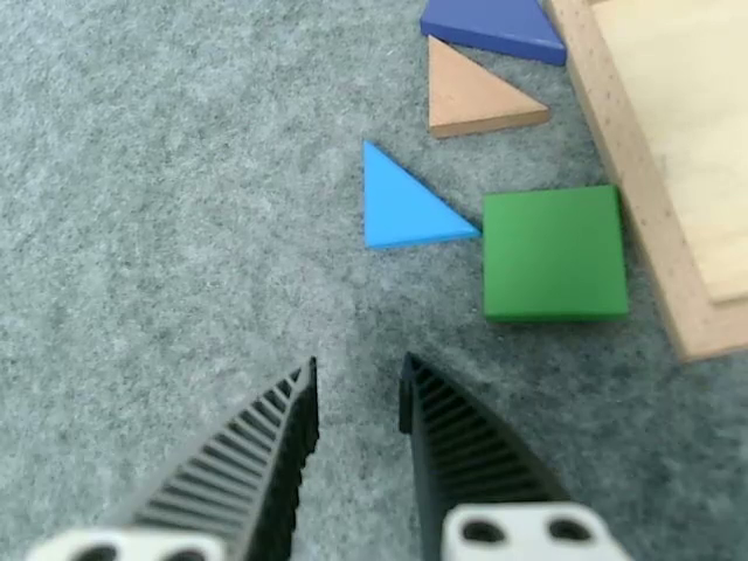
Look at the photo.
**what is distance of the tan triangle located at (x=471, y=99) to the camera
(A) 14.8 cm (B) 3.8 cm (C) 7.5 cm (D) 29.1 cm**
(A) 14.8 cm

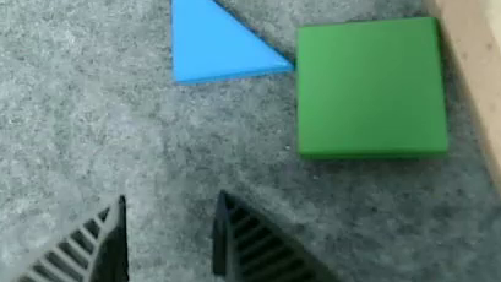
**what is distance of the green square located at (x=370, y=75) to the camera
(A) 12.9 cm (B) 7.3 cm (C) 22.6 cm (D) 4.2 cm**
(A) 12.9 cm

